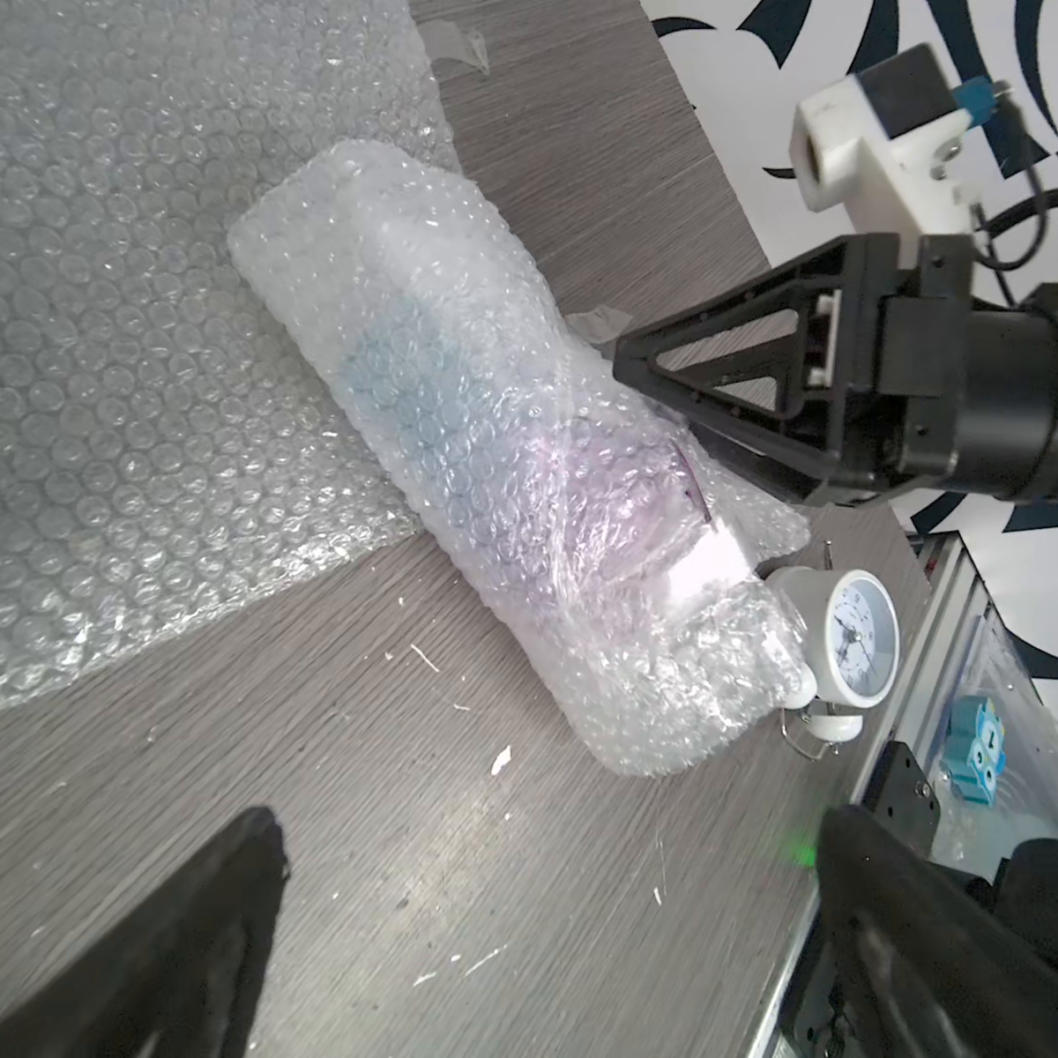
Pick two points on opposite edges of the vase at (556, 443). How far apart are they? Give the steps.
Real span ≈ 23.3 cm
Edge pixels: (337, 145), (759, 719)
Span in pixels = sqrt((759 - 337)^2 + (719 - 145)^2) = 712 px
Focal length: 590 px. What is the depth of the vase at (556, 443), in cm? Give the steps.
Distance from the camera = focal length * real span / span in pixels = 590 * 23.3 / 712 = 19.3 cm
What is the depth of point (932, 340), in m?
0.157
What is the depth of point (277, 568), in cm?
21.9
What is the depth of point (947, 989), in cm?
6.7
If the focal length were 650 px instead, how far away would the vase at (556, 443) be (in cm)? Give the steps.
Distance from the camera = focal length * real span / span in pixels = 650 * 23.3 / 712 = 21.3 cm
